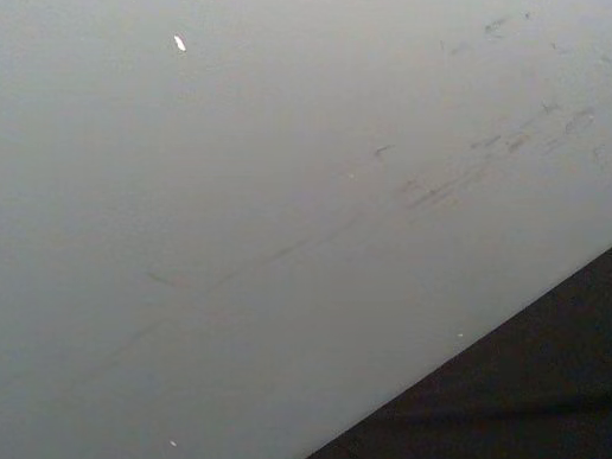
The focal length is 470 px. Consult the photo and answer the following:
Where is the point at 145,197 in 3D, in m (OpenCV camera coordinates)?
(-0.116, -0.023, 0.347)

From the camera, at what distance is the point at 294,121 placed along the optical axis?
1.223 feet

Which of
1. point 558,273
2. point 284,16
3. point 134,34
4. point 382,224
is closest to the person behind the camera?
point 134,34

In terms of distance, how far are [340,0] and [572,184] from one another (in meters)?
0.274

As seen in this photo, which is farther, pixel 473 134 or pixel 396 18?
pixel 473 134

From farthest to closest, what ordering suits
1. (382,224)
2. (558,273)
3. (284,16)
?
(558,273) → (382,224) → (284,16)

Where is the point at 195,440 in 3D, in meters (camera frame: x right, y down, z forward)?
(-0.089, 0.171, 0.377)

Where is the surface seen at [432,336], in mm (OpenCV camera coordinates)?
(118, 99, 426)

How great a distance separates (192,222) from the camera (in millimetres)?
358

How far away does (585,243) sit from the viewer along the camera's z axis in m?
0.451

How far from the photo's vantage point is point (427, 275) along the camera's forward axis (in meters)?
0.423

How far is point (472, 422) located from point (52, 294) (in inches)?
11.60

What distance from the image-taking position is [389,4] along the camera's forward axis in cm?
38.5

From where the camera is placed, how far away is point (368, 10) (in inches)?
14.97

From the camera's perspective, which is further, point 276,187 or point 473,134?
point 473,134

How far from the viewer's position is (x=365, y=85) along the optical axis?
0.386m

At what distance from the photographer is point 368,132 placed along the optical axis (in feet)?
1.284

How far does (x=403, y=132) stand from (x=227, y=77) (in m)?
0.153

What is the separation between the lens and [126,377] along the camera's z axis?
356 millimetres

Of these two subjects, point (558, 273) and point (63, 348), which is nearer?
point (63, 348)

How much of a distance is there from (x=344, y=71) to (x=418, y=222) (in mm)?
144

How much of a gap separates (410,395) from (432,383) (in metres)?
0.018

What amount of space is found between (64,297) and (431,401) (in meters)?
0.267
